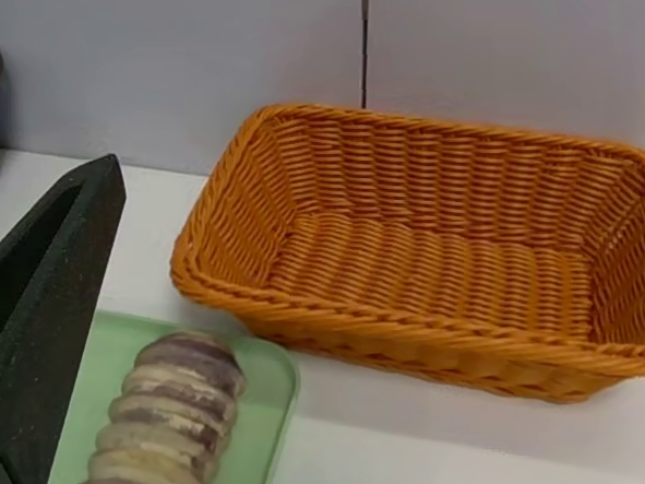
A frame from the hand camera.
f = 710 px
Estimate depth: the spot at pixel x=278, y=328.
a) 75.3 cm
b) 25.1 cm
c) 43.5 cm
c
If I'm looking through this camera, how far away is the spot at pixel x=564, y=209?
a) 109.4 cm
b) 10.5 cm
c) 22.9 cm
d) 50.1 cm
d
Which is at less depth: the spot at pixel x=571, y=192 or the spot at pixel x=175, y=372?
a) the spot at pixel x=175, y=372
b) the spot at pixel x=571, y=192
a
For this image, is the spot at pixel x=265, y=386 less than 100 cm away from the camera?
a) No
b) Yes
b
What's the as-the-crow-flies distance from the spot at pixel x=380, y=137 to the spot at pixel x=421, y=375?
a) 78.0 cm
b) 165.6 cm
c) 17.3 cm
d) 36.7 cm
c
